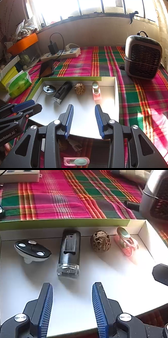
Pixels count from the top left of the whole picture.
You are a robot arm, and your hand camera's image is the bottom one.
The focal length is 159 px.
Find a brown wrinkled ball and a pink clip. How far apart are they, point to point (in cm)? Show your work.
Brown wrinkled ball: at (100, 239), depth ≈ 21.5 cm
Pink clip: at (126, 242), depth ≈ 22.8 cm
Offset in the image plane ≈ 4.2 cm
Depth offset = 22.8 − 21.5 = 1.3 cm
Total distance = √(offset in the image plane² + depth offset²) = √(4.2² + 1.3²) = 4.4 cm
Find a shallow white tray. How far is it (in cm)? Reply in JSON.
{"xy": [64, 222], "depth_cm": 21.7}
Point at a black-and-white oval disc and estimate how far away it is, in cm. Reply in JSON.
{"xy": [32, 251], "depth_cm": 18.5}
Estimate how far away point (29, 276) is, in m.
0.184
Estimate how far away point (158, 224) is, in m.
0.325
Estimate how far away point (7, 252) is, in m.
0.201
